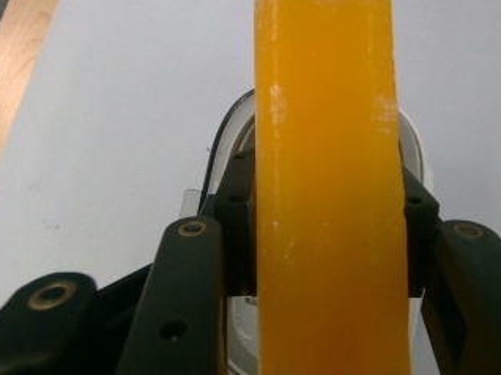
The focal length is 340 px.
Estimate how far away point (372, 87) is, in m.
0.08
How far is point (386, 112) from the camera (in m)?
0.08
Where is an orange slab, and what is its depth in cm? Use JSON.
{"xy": [331, 202], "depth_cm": 7.4}
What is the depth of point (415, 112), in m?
0.18
